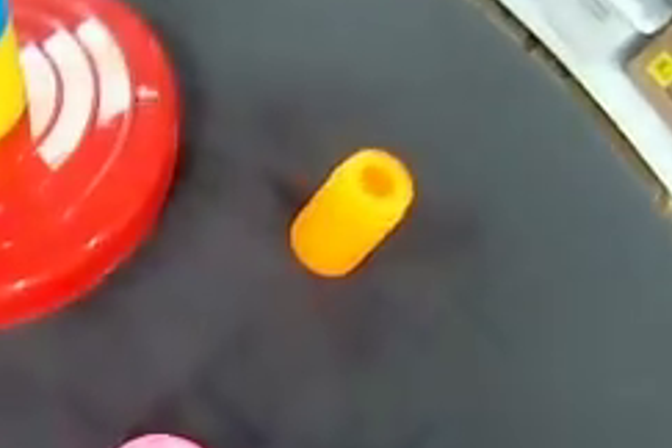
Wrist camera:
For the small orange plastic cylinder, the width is 2.8 centimeters.
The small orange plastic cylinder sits 19.2 centimeters from the camera.
